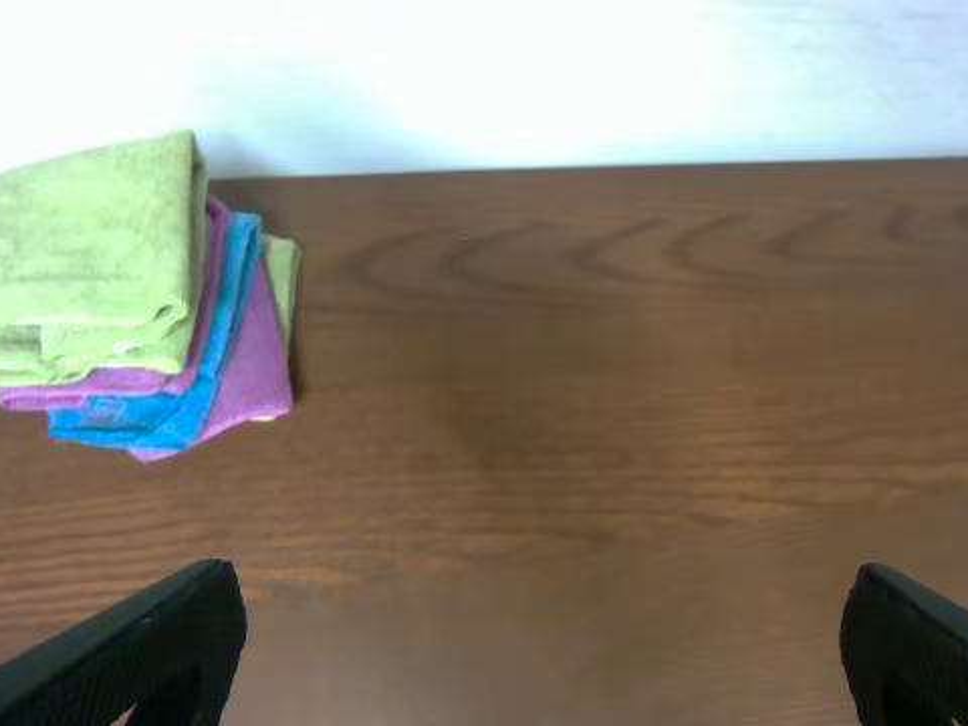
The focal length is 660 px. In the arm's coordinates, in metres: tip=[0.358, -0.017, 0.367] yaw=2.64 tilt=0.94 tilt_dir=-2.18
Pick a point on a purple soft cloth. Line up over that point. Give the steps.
Purple soft cloth: pixel (113, 382)
Spot straight below the gripper: (443, 677)
Gap right in the picture ≈ -0.209 m
Gap up in the picture ≈ 0.151 m
Picture right, in the arm's axes = (cos(yaw), sin(yaw)) = (cos(2.64), sin(2.64)) = (-0.877, 0.481)
Picture up, in the arm's axes = (-sin(yaw), cos(yaw)) = (-0.481, -0.877)
Move = gap right × picture right + gap up × picture up = -0.209 × (-0.877, 0.481) + 0.151 × (-0.481, -0.877) = (0.111, -0.233) m
Goal = tip + move = (0.358, -0.017) + (0.111, -0.233) = (0.469, -0.250) m
Distance to move = √(0.111² + (-0.233)²) = 0.258 m
Already lined up (within 0.02 m)? 0.258 ≥ 0.02, so no
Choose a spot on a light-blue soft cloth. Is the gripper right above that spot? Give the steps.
Light-blue soft cloth: pixel (122, 422)
Spot straight below the gripper: (443, 677)
Gap right in the picture ≈ -0.216 m
Gap up in the picture ≈ 0.140 m
Picture right, in the arm's axes = (cos(yaw), sin(yaw)) = (cos(2.64), sin(2.64)) = (-0.877, 0.481)
Picture up, in the arm's axes = (-sin(yaw), cos(yaw)) = (-0.481, -0.877)
Move = gap right × picture right + gap up × picture up = -0.216 × (-0.877, 0.481) + 0.140 × (-0.481, -0.877) = (0.122, -0.227) m
Goal = tip + move = (0.358, -0.017) + (0.122, -0.227) = (0.480, -0.244) m
Distance to move = √(0.122² + (-0.227)²) = 0.258 m
Lined up (within 0.02 m)? 0.258 ≥ 0.02, so no
